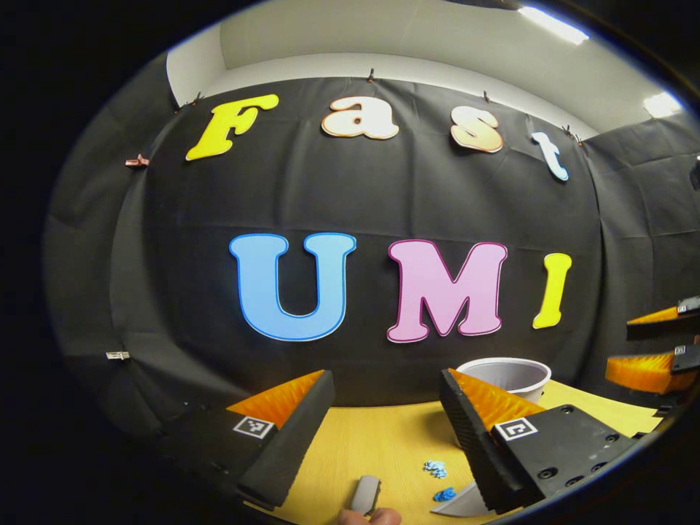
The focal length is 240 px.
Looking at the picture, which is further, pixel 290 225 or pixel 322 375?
pixel 290 225

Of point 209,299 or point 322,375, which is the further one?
point 209,299

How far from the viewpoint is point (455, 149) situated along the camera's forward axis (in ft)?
1.893

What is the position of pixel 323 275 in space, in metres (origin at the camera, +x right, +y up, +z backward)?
(-0.066, -0.037, -0.571)

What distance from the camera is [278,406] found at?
9.1cm

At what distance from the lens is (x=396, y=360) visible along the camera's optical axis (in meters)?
0.572

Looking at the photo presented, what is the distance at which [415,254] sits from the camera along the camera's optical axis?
1.877 ft

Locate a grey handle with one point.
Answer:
(365, 495)

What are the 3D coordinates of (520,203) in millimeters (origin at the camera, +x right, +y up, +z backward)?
(515, 216, -557)

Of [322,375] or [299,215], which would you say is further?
[299,215]

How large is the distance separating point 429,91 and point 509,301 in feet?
2.850

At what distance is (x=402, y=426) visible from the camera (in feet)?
1.719

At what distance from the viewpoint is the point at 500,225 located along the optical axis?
1.840 ft

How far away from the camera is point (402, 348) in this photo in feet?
1.876

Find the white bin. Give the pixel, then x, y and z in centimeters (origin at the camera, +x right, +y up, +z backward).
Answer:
(506, 375), at (37.4, -32.3, -41.8)

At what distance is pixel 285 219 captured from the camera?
0.574 metres

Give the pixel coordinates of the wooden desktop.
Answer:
(375, 445)

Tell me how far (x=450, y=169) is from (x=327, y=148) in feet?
1.189

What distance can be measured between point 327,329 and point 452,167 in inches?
24.25

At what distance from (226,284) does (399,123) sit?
0.725 m
